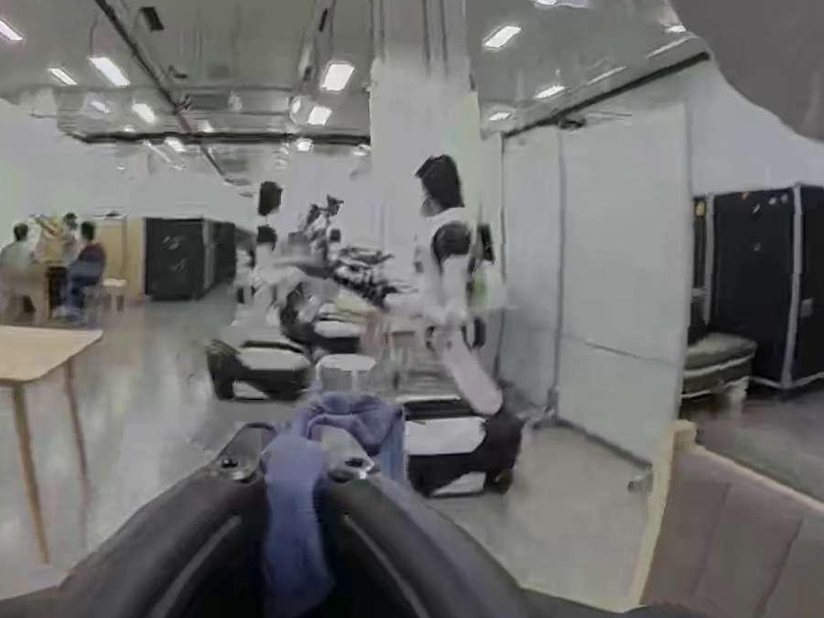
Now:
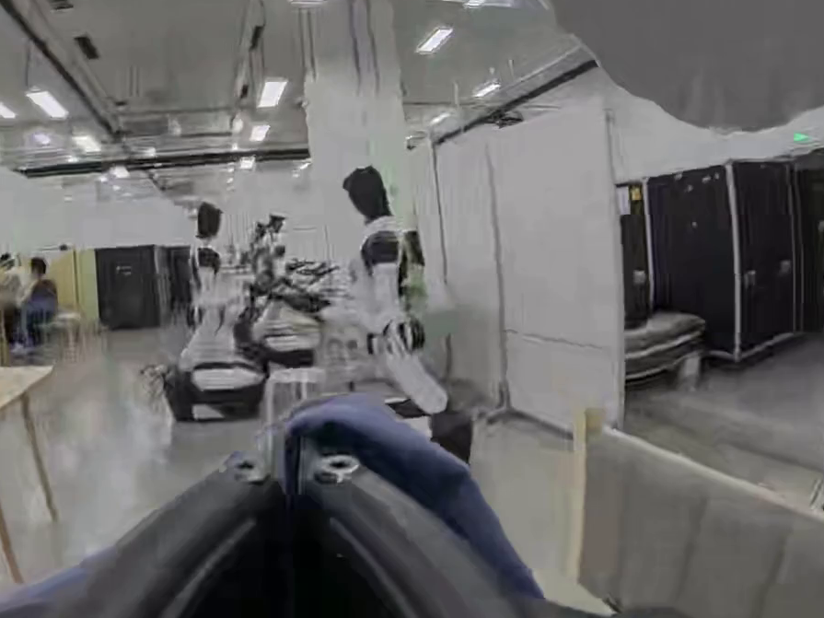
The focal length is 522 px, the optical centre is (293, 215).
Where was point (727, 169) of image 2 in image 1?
[795, 192]
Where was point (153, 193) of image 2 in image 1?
[206, 168]
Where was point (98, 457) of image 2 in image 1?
[129, 427]
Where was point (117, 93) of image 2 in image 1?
[179, 66]
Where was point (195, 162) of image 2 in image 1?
[251, 140]
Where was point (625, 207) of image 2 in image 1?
[694, 222]
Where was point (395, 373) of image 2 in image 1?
[452, 369]
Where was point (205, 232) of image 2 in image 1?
[266, 209]
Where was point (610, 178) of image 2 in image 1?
[687, 189]
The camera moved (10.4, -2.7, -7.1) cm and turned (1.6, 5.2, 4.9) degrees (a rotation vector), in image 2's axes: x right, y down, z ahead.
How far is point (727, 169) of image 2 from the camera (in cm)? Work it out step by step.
In image 1: (795, 192)
Lens distortion: too large to triangulate
Estimated depth ≈ 278.4 cm
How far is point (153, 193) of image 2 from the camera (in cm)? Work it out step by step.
In image 1: (206, 168)
Lens distortion: small
Without the rotation = (206, 168) rotated by (-1.6, -5.2, -4.9) degrees = (154, 192)
Disparity in x = 154 − 153 = 1 px, too small to triangulate
Estimated depth ≈ 813.5 cm
